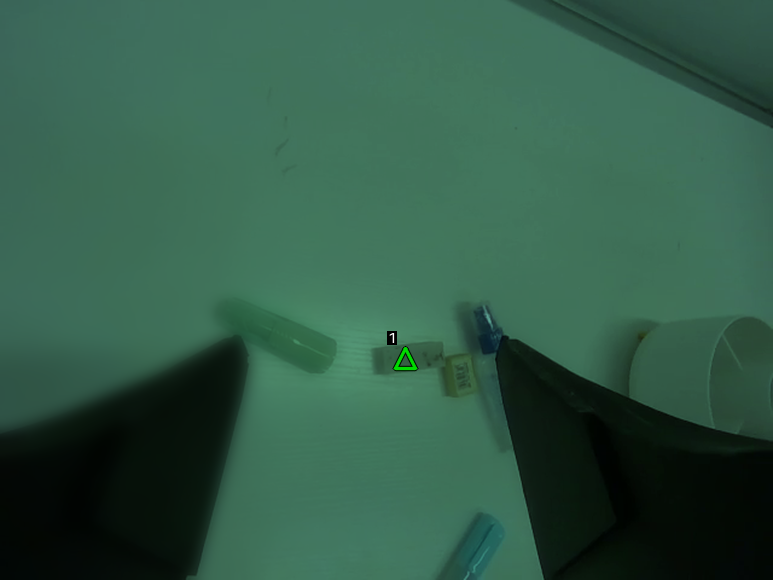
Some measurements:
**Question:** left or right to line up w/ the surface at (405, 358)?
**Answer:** Right.

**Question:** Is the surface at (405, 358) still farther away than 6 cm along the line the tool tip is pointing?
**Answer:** Yes.

